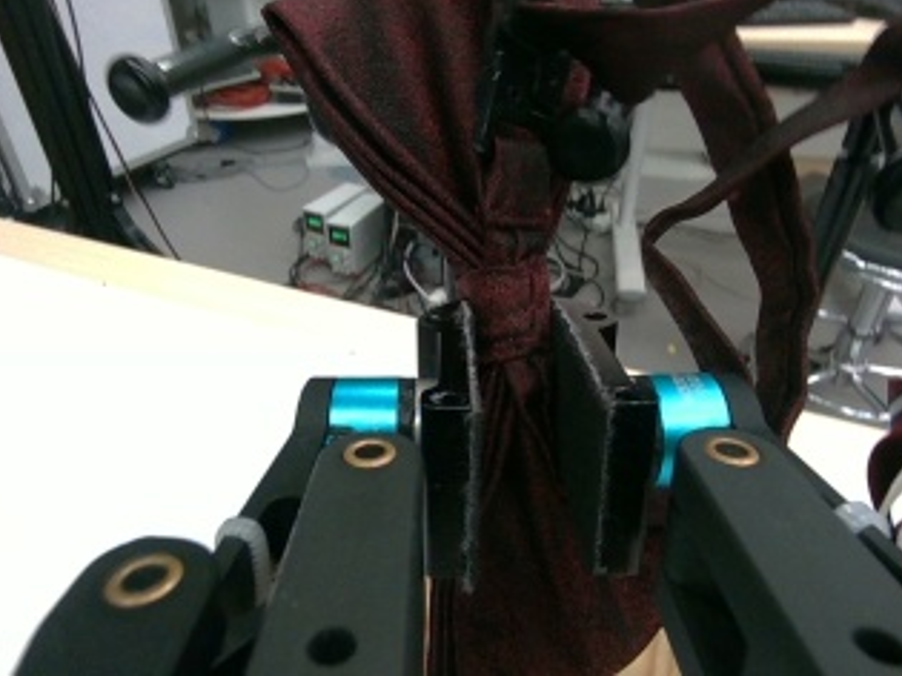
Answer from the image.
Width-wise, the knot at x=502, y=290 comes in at 1.2 cm.
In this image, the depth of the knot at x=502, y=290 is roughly 9.9 cm.
